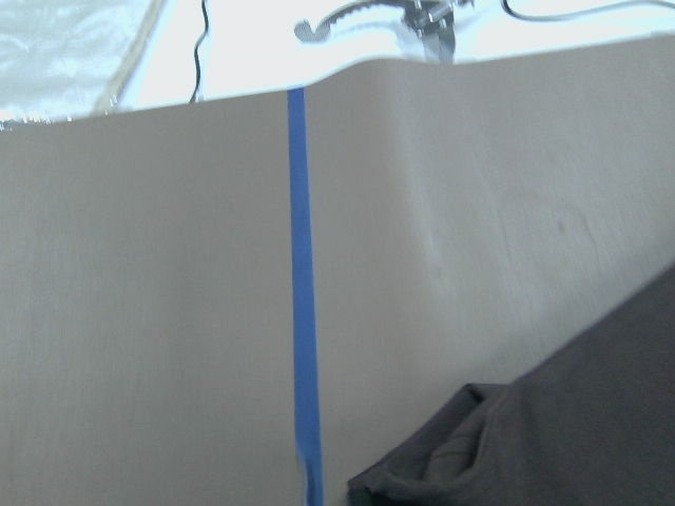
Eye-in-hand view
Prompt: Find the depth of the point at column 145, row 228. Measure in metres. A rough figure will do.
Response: About 0.29 metres.

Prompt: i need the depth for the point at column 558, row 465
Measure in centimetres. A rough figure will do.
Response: About 19 centimetres.

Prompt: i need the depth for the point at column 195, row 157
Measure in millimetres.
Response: About 316 millimetres.

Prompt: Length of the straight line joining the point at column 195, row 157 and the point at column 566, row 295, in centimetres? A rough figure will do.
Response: About 23 centimetres.

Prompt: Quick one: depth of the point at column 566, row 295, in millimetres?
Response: About 233 millimetres.

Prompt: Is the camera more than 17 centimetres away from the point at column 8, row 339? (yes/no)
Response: Yes.

